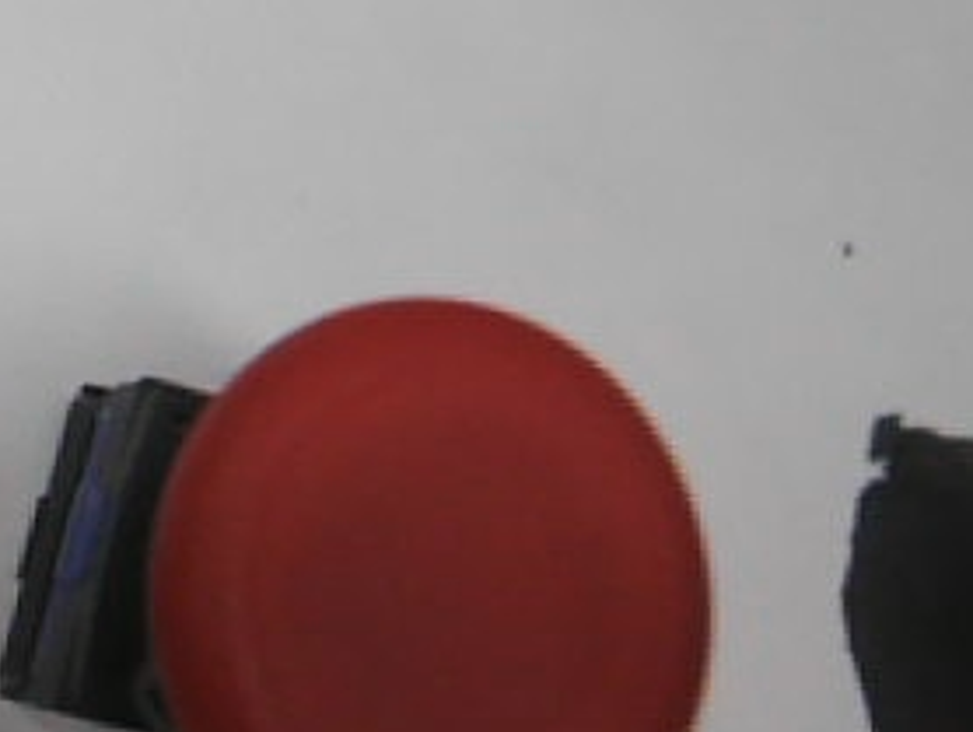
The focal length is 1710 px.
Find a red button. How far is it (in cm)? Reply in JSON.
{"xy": [435, 590], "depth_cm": 10.9}
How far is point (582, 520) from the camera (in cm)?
11.4
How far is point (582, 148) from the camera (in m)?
0.206
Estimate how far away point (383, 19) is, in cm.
20.2
